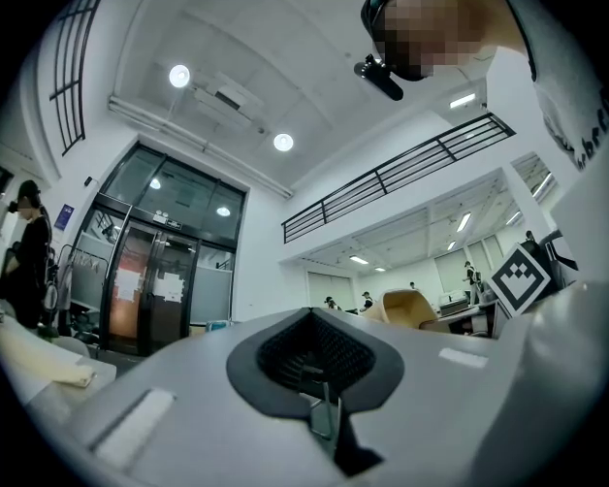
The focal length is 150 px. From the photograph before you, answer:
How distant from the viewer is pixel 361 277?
24.000ft

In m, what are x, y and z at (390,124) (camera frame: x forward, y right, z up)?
(2.816, 2.218, 3.091)

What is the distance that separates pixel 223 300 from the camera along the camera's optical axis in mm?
2893

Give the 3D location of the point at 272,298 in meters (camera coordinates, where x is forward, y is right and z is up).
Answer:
(3.475, -0.803, -1.355)

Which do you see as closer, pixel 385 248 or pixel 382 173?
pixel 382 173

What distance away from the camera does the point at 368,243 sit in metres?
3.749

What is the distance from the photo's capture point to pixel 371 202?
254.5 cm

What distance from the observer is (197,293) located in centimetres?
253.0

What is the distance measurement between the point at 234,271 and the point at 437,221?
4865 mm

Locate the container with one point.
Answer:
(408, 308)

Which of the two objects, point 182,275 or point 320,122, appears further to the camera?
point 320,122

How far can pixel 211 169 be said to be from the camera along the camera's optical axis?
3257 millimetres

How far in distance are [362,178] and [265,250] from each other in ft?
9.679

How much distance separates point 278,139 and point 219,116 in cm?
156.7

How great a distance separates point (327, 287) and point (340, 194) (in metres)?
3.539

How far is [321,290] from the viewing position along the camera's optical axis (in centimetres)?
509.7

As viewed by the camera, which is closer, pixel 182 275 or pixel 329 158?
pixel 182 275

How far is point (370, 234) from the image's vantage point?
3282mm
